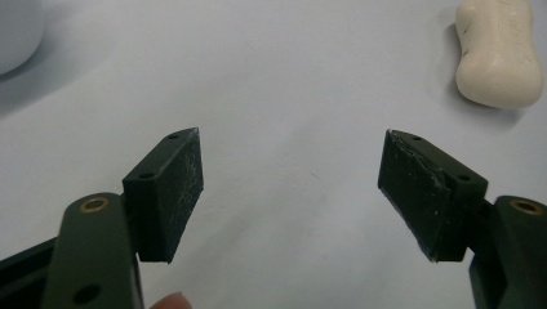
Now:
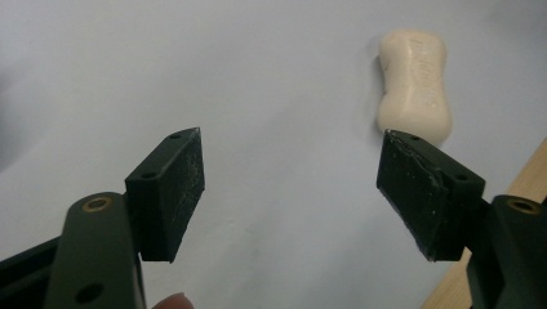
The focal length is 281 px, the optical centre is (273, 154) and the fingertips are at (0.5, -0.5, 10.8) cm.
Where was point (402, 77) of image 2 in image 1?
[489, 34]
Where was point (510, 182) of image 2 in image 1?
out of view
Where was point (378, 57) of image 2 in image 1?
[453, 24]
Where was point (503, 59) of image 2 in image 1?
out of view
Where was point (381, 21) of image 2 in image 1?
out of view
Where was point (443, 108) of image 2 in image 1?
[536, 66]
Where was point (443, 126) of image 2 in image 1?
[535, 84]
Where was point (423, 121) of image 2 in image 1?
[514, 77]
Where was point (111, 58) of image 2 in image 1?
out of view
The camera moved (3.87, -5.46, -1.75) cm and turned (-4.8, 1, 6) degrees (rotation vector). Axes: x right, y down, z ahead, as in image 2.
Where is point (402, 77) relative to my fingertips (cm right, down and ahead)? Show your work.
Match in image 1: (489, 34)
Lens distortion: small
Corrected for the turn = (489, 34) rotated by (4.8, -1, -6) degrees = (475, -16)
Parallax in y = -16 − 77 = -93 px
Pixels from centre = -16 − 154 = -170 px
Depth = (focal length × move down − pixels from centre × move ahead) / parallax = (281 × (-5.46) − (-170) × (-1.75)) / (-93) = (-1534.26 − 297.5) / (-93) = -1831.76 / (-93) = 19.7 cm
Right of the camera = (x − centre x) × depth / focal length = (402 − 273) × 19.7 / 281 = 9.0 cm
Down from the camera = (y − centre y) × depth / focal length = (77 − 154) × 19.7 / 281 = -5.4 cm
Offset = (right, down, depth) − fingertips = (9.0, -5.4, 19.7) − (0.5, -0.5, 10.8) = (8.5, -4.9, 8.9) cm
Between the fingers? no
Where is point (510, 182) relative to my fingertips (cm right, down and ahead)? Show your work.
Match in image 1: out of view, so can't triangulate
Depth ≈ 20.3 cm
Right of the camera ≈ 17.3 cm
Down from the camera ≈ 2.0 cm
Offset = (right, down, depth) − fingertips = (17.3, 2.0, 20.3) − (0.5, -0.5, 10.8) = (16.8, 2.5, 9.5) cm
Between the fingers? no
